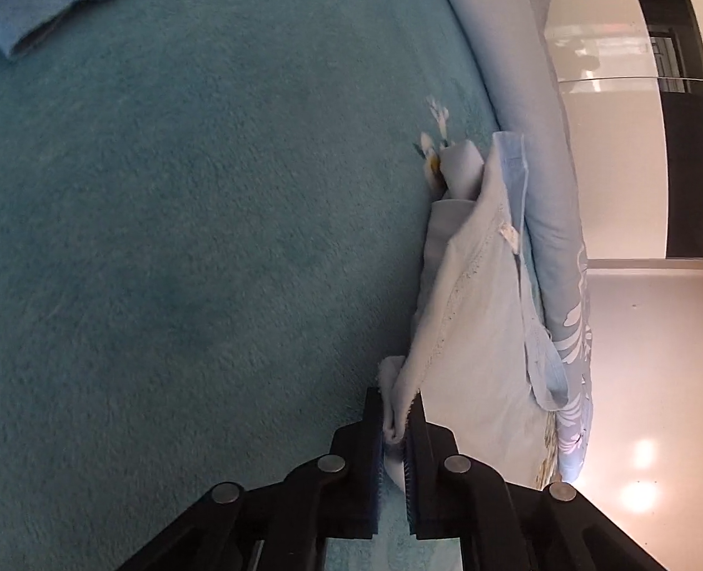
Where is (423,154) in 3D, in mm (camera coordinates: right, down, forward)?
(37, -70, 169)

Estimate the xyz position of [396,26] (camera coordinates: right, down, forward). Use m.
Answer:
(0.021, -0.150, 0.154)

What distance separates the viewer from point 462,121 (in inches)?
8.67

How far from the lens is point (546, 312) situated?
46.9 cm

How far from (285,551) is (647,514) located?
98.42 inches

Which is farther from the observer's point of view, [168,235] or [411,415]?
[411,415]

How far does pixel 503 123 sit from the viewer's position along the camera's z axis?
12.69 inches

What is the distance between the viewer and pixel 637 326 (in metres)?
2.207

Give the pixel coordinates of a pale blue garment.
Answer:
(485,315)

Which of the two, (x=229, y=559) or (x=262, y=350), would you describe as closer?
(x=229, y=559)

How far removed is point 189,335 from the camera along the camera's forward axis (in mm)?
72

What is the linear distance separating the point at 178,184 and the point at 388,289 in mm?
92

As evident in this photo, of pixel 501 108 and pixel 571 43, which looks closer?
pixel 501 108

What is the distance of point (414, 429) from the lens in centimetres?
9.5

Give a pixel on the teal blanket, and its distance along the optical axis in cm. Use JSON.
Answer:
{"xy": [172, 226], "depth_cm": 6.9}

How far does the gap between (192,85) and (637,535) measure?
2534 millimetres

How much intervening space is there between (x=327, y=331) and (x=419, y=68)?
16.7cm

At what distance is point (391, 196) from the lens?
144mm

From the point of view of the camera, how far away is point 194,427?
7.0 centimetres
